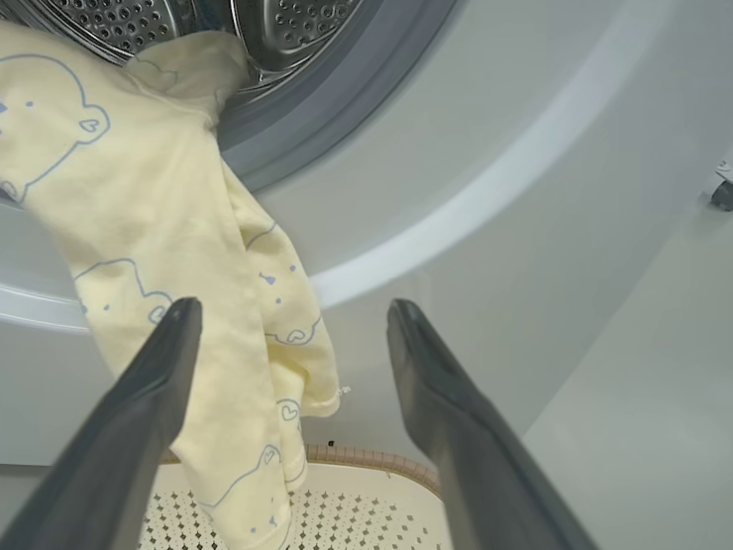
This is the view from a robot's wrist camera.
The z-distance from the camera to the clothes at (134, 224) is 0.21 meters.
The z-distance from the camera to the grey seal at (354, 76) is 0.20 meters.
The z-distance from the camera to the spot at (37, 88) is 0.19 meters.
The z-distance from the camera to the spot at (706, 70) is 0.20 meters.
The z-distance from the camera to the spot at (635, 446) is 0.54 meters.
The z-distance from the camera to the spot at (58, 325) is 0.26 meters.
